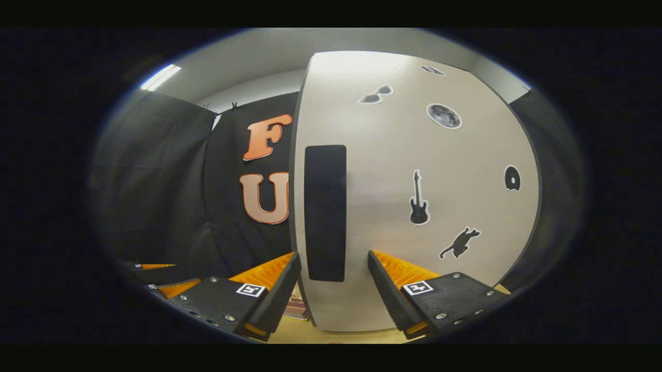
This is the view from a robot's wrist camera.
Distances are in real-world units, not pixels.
<question>Estimate the distance that separates the spot at pixel x=247, y=111 and the spot at pixel x=257, y=112.</question>
<answer>Close to 0.099m.</answer>
<question>Estimate the distance that separates the spot at pixel x=446, y=254 and the spot at pixel x=260, y=149.</question>
<answer>Close to 0.984m.</answer>
<question>Estimate the distance that separates the spot at pixel x=404, y=175 and the spot at pixel x=268, y=251.</question>
<answer>Close to 0.873m.</answer>
<question>distance from camera to the spot at pixel x=260, y=149?</question>
<answer>The camera is 0.876m from the spot at pixel x=260, y=149.</answer>
<question>How much extra depth does the spot at pixel x=247, y=111 have over the spot at pixel x=446, y=254?</question>
<answer>The spot at pixel x=247, y=111 is 0.764m farther back.</answer>
<question>the depth at the spot at pixel x=404, y=175?</question>
<answer>It's roughly 0.153m from the lens.</answer>
